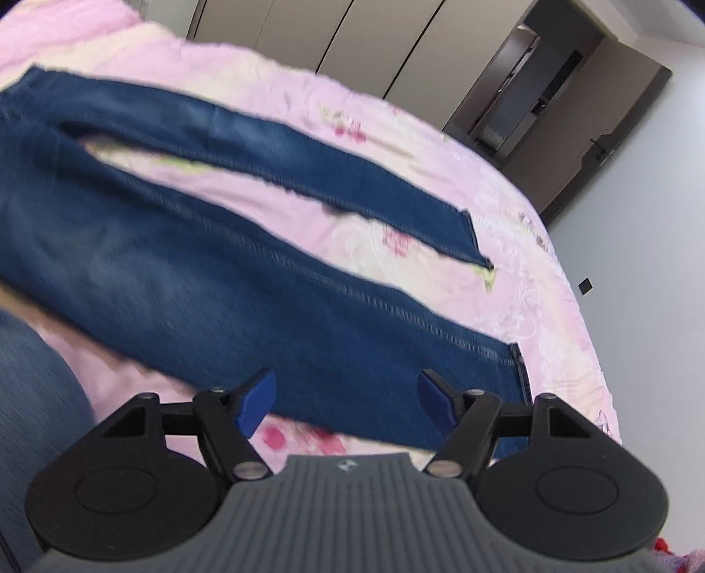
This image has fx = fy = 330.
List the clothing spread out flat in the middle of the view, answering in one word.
Jeans
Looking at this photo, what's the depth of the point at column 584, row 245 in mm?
1729
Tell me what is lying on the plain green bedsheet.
The sheet is pale pink and floral; jeans lie on it.
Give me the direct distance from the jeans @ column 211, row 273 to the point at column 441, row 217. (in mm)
404
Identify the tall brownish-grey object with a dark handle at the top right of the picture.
It is an open door.
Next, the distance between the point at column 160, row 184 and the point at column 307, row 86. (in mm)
496
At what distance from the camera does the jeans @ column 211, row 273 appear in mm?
273
